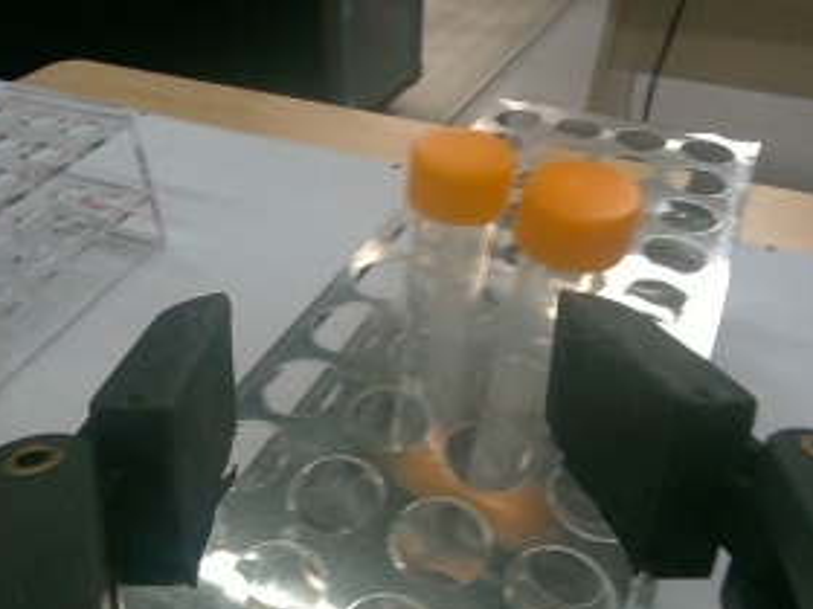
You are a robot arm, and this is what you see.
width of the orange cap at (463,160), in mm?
roughly 19 mm

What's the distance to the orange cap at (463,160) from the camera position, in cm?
roughly 12.0 cm

